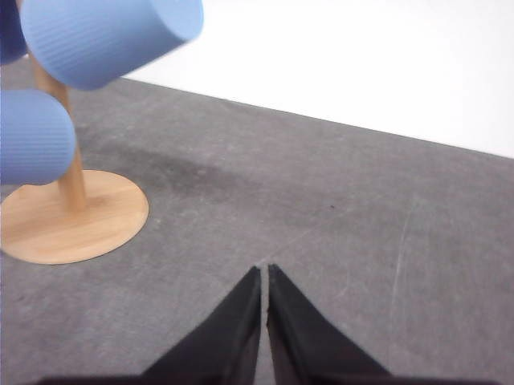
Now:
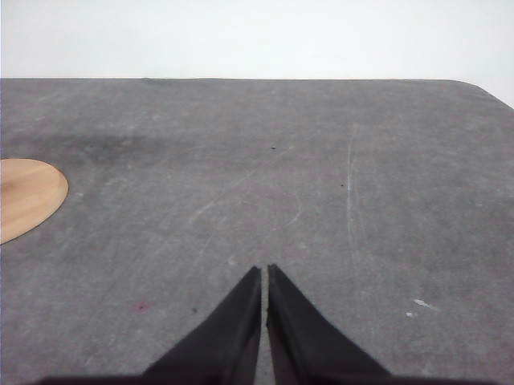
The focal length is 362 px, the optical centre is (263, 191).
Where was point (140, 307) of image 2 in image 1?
hidden
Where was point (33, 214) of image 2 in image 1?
[118, 235]
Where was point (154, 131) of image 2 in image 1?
[227, 163]
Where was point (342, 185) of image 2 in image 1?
[392, 265]
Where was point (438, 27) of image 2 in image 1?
out of view
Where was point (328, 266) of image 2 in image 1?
hidden
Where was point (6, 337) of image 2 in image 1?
[86, 354]
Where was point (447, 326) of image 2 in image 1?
out of view
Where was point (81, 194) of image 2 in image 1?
[159, 221]
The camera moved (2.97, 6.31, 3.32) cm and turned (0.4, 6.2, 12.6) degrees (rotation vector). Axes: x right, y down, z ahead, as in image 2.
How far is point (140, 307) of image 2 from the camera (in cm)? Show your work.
Same point in image 1: hidden, so can't triangulate
Estimated depth ≈ 25.0 cm
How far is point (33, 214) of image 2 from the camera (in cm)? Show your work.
Same point in image 1: (118, 235)
Lens distortion: small
Corrected for the turn = (118, 235) rotated by (-0.4, -6.2, -12.6) degrees = (85, 276)
Disparity in y = 276 - 214 = 62 px
Pixels from centre = 276 - 191 = 85 px
Depth = (focal length * move down - pixels from centre * move ahead) / disparity = (362 * 6.31 - 85 * 3.32) / 62 = (2284.22 - 282.2) / 62 = 2002.02 / 62 = 32.3 cm
